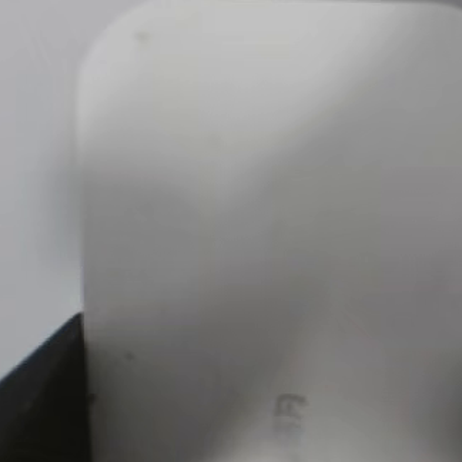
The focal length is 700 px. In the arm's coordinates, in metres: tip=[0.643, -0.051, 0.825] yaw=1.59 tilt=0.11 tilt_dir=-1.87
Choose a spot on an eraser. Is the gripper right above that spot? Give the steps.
Eraser: at (298, 248)
Where the gripper would land: (286, 354)
Offset right in the picture ~ 0.004 m
Offset up in the picture ~ 0.027 m
Picture right, in the arm's axes = (cos(yaw), sin(yaw)) = (cos(1.59), sin(1.59)) = (-0.019, 1.000)
Picture up, in the arm's axes = (-sin(yaw), cos(yaw)) = (-1.000, -0.019)
Move = offset right * picture right + offset up * picture up = 0.004 * (-0.019, 1.000) + 0.027 * (-1.000, -0.019) = (-0.027, 0.003) m
Goal = tip + move = (0.643, -0.051) + (-0.027, 0.003) = (0.616, -0.048) m
Distance to move = sqrt((-0.027)**2 + 0.003**2) = 0.027 m
Lined up (within 0.02 m)? 0.027 >= 0.02, so no
